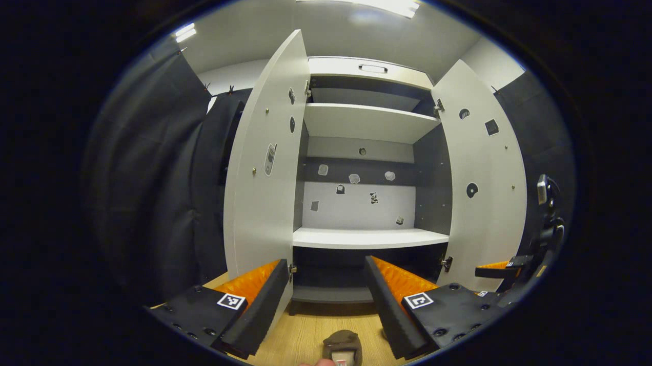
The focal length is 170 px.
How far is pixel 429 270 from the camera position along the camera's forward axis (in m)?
0.444

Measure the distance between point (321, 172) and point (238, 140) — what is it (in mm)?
583

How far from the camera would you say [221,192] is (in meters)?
0.961

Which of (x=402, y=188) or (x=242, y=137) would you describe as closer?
(x=242, y=137)

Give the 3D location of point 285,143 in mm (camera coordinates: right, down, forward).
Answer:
(-90, -99, 344)

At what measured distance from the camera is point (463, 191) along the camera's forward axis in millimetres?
363

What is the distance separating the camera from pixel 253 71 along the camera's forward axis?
1.162 meters

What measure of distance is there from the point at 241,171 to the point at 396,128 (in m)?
0.656

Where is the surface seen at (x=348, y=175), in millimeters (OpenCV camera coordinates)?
(102, -37, 747)

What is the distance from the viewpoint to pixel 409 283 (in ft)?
0.292

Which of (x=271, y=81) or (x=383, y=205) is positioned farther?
(x=383, y=205)

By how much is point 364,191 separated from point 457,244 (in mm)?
488

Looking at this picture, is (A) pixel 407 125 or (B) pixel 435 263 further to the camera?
(A) pixel 407 125

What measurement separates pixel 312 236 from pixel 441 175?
1.743 ft

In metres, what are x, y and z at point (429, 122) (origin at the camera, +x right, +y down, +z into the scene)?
(0.413, -0.275, 0.518)

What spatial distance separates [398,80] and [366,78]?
0.138m

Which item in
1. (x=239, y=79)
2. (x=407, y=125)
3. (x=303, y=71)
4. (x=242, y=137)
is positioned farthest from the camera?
(x=239, y=79)

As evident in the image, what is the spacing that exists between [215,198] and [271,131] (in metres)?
0.953

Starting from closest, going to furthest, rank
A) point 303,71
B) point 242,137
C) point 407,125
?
point 242,137 < point 303,71 < point 407,125

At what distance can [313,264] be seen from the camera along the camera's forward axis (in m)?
0.659

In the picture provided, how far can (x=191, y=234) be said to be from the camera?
72.5 centimetres

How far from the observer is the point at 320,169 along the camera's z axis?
2.469 feet

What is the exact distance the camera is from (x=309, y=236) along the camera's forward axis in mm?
514
